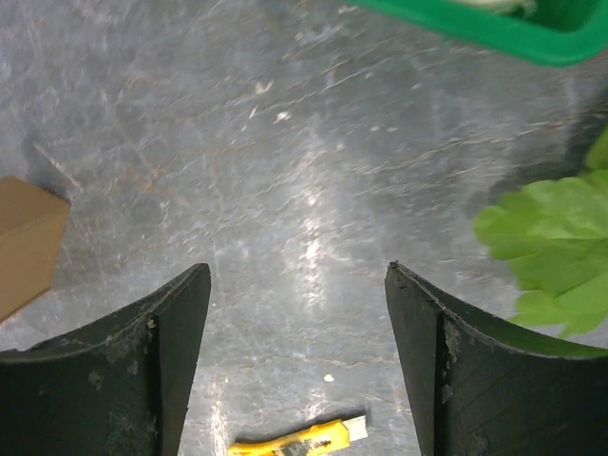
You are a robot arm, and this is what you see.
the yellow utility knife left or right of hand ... Right.
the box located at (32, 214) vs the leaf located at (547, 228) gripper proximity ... The leaf.
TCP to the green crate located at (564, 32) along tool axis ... 7.0cm.
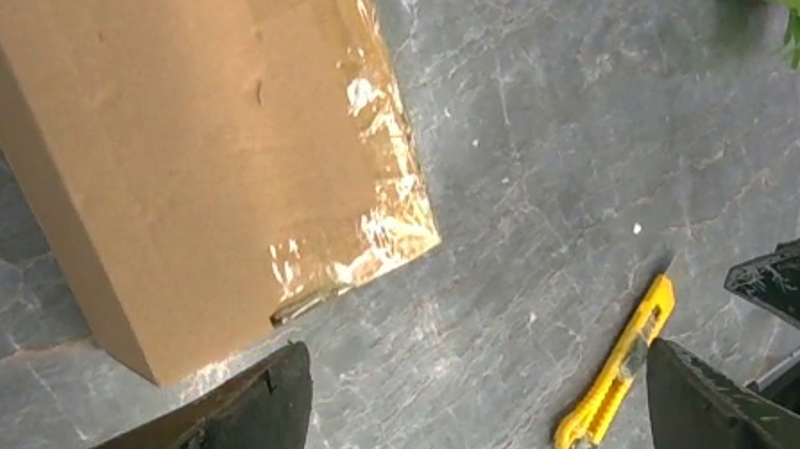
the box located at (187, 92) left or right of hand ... Left.
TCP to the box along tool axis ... 7.2cm.
